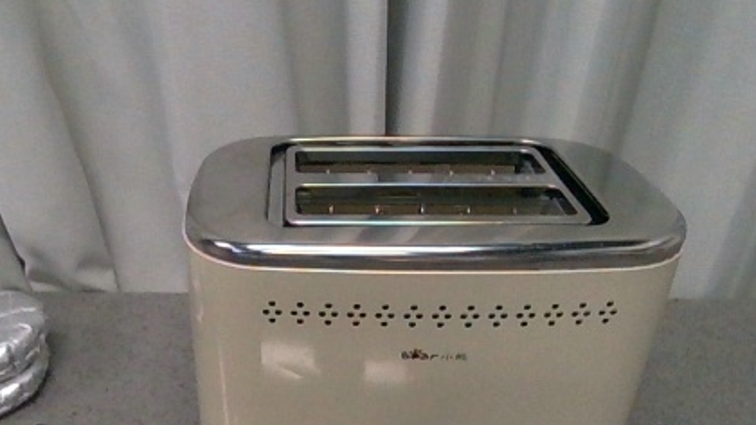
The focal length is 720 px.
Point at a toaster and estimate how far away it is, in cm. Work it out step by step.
Pixel: (425, 312)
Opposite edges: (191, 322), (657, 322)
Span in the image = 657 - 191 = 466 px
Physical span ≈ 23.4 cm
Distance from the camera = focal length × physical span / span in the image = 720 × 23.4 / 466 = 36.2 cm
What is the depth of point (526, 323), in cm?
34.2
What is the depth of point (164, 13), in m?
0.50
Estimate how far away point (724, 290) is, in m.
0.63
